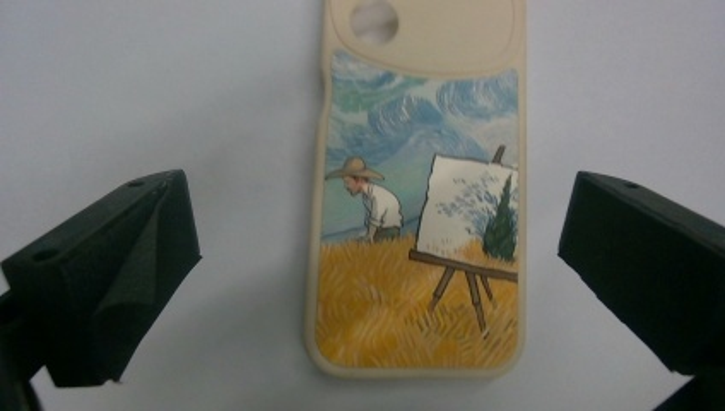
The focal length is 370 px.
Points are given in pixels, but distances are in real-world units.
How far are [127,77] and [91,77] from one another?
1.2cm

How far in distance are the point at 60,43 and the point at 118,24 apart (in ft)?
0.076

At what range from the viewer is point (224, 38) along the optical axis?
0.569 feet

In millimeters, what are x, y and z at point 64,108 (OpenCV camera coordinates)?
(-108, -35, 134)

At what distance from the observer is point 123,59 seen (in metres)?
0.150

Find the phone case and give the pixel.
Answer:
(419,194)

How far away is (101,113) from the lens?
5.44 inches

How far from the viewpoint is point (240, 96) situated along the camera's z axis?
0.539 ft

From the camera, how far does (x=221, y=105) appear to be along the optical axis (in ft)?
0.523

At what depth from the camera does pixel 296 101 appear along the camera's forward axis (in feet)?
0.575

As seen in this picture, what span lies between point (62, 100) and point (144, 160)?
0.036m

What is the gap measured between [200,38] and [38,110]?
0.230ft

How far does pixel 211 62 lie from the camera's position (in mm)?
165

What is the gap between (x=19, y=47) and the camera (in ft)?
0.446

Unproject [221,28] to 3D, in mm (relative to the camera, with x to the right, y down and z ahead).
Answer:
(-67, -84, 175)
